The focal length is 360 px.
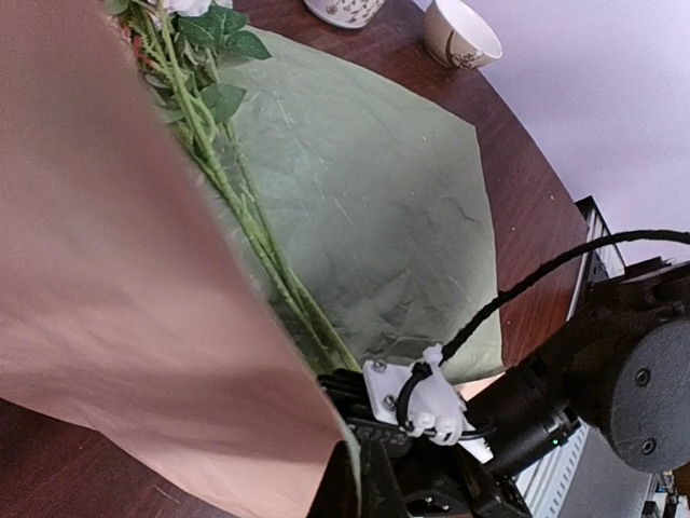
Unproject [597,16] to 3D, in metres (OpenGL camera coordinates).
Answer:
(0.356, 0.369, -0.357)

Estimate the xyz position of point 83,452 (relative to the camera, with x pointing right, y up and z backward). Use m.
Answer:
(-0.151, -0.102, -0.146)

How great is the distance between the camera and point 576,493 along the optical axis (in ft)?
1.12

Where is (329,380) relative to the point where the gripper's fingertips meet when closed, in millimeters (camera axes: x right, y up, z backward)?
(-12, 4, -65)

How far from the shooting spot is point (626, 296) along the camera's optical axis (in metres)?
0.16

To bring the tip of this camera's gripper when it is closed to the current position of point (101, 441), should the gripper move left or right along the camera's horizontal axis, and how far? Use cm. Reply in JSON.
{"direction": "left", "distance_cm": 14.2}

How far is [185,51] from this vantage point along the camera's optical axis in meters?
0.20

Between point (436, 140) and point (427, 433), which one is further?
point (436, 140)

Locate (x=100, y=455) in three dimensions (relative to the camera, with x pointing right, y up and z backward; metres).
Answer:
(-0.142, -0.104, -0.151)

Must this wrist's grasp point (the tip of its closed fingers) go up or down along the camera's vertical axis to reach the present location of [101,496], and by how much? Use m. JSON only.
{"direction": "down", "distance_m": 0.075}

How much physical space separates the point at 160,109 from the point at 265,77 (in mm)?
112

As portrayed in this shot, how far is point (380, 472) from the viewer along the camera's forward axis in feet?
0.24

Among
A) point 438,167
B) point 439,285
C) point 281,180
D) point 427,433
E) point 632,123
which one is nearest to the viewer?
point 427,433

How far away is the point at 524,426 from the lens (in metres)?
0.16

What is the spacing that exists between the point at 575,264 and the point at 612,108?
26.4cm

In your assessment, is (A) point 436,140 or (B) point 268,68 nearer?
(B) point 268,68

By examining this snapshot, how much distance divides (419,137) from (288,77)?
14.4 cm

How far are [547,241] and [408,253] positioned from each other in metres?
0.25

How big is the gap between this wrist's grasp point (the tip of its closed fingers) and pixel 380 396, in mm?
57

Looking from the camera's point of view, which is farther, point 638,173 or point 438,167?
point 638,173

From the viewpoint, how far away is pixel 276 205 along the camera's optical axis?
0.808 ft

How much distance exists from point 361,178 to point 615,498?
60.5cm

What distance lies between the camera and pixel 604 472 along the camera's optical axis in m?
0.39

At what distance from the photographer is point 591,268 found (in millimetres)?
468

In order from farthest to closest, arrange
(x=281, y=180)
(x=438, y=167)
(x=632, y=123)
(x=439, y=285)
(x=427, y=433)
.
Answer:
(x=632, y=123), (x=438, y=167), (x=439, y=285), (x=281, y=180), (x=427, y=433)

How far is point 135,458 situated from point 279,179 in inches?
8.12

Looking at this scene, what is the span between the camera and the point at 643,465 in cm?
9.0
